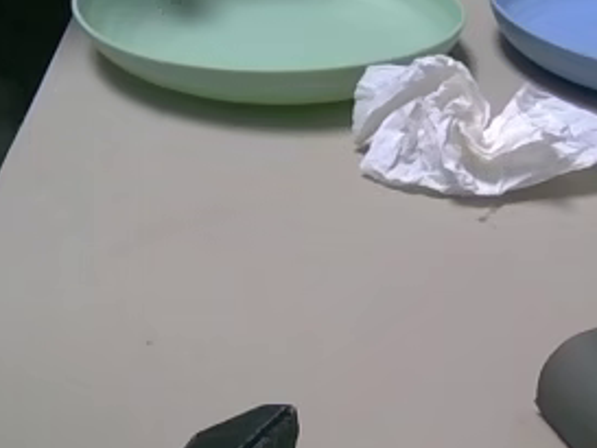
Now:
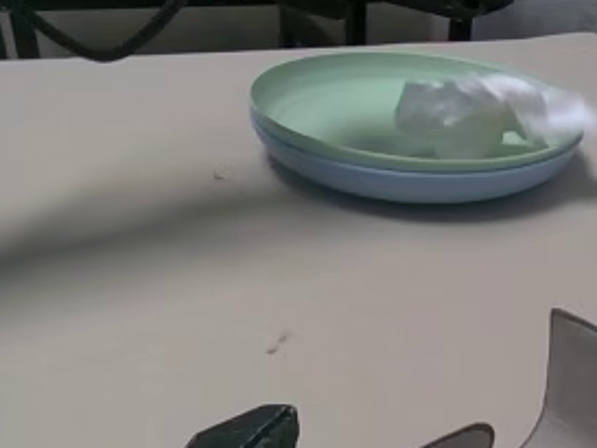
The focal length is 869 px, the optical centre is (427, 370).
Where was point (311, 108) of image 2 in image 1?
[550, 10]
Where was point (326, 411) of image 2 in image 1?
[530, 286]
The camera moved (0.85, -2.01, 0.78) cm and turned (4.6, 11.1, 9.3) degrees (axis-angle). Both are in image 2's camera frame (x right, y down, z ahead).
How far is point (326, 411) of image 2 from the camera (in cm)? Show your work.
Match in image 1: (530, 286)
Lens distortion: small
Corrected for the turn = (530, 286) rotated by (-4.6, -11.1, -9.3) degrees = (352, 354)
Shift in y = 354 - 411 = -57 px
Pixels from centre = 354 - 370 = -16 px
Depth = (focal length * move down - pixels from centre * move ahead) / shift = (869 * (-2.01) - (-16) * 0.78) / (-57) = (-1746.69 - (-12.48)) / (-57) = -1734.21 / (-57) = 30.4 cm
